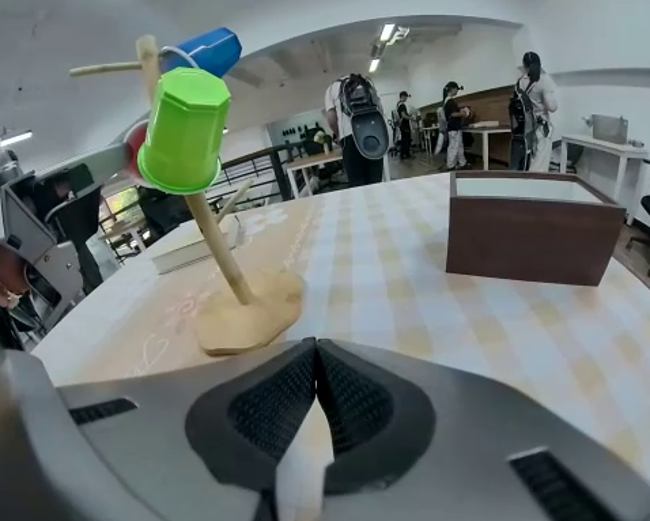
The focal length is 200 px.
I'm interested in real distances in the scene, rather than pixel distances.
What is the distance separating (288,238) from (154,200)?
7.604 feet

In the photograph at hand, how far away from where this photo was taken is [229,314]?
251mm

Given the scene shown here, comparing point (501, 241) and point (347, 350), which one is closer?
point (347, 350)

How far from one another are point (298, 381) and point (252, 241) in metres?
0.43

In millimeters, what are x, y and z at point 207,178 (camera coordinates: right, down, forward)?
(-99, -68, 149)

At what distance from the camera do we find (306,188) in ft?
10.66

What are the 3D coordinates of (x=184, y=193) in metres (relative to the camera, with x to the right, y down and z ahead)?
(-0.118, -0.054, 0.145)

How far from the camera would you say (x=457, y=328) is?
7.17 inches

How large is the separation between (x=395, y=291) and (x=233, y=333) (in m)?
0.20

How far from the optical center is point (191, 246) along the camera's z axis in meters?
0.43

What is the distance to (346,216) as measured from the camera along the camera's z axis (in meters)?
0.47

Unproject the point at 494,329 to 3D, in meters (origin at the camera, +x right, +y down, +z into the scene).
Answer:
(0.163, 0.070, 0.166)

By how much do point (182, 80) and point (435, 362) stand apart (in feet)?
0.95

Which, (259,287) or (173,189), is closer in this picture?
(173,189)

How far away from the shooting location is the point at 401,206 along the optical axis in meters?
0.45

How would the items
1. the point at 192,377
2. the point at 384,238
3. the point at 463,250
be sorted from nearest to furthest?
1. the point at 192,377
2. the point at 463,250
3. the point at 384,238

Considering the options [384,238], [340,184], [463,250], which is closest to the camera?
[463,250]

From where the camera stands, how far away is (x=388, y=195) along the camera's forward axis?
1.731 ft

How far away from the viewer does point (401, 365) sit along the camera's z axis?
0.08 meters

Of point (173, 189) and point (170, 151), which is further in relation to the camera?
point (173, 189)

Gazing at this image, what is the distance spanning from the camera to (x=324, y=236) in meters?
0.41

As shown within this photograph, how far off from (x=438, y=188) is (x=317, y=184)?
11.744 ft
